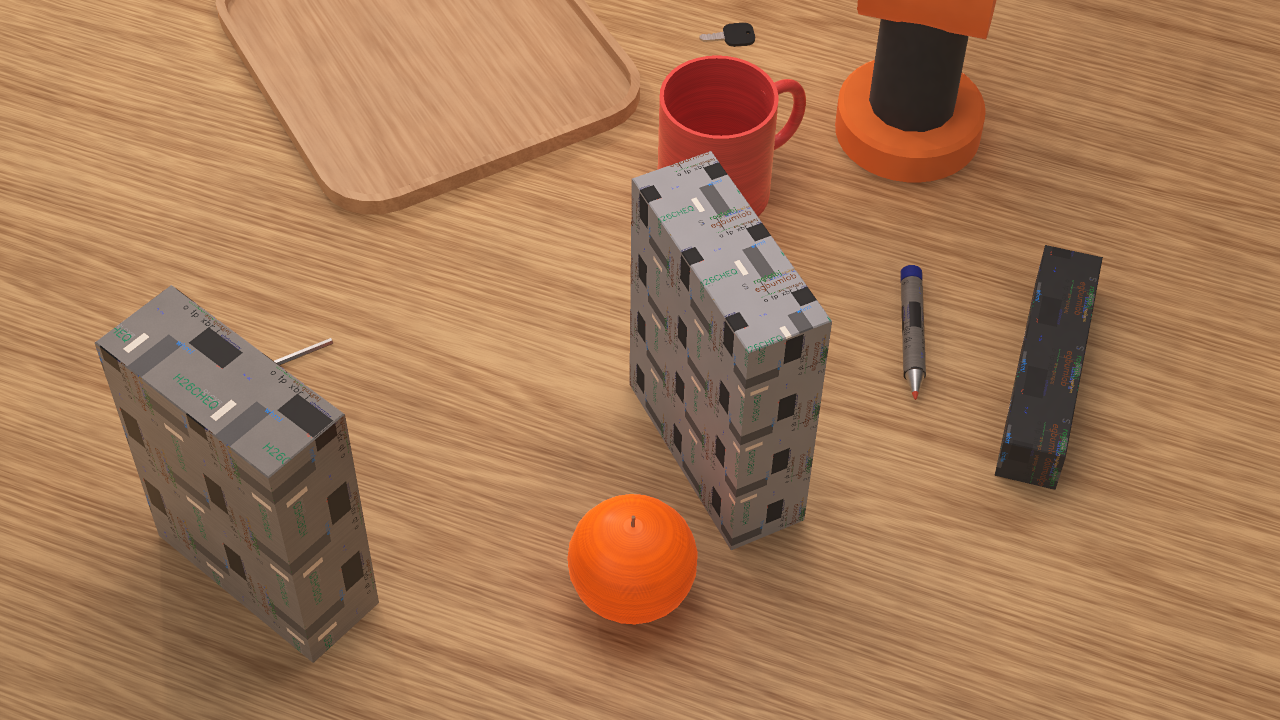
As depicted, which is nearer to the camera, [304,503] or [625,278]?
[304,503]

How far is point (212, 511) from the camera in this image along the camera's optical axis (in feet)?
3.890

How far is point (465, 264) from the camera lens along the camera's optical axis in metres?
1.453

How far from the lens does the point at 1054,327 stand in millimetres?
1370

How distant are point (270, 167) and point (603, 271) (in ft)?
0.926

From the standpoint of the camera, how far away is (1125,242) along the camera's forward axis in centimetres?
147.5

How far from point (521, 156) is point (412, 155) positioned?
86 millimetres

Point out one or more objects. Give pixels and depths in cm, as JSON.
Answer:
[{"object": "marker", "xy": [913, 327], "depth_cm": 139.9}]

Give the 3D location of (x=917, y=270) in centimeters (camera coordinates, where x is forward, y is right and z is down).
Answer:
(143.5, 20.6, -6.6)

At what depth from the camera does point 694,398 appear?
4.118 feet

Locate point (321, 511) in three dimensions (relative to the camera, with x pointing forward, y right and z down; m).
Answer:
(1.145, -0.189, 0.090)

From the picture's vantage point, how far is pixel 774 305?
3.782ft

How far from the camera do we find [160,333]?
44.94 inches

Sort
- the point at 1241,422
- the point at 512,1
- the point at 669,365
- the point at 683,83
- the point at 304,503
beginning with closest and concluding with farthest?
the point at 304,503 < the point at 669,365 < the point at 1241,422 < the point at 683,83 < the point at 512,1

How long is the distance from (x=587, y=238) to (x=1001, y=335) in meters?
0.318

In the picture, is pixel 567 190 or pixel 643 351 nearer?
pixel 643 351

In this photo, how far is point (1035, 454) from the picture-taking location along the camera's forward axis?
4.289 feet

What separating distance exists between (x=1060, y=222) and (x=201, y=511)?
690mm
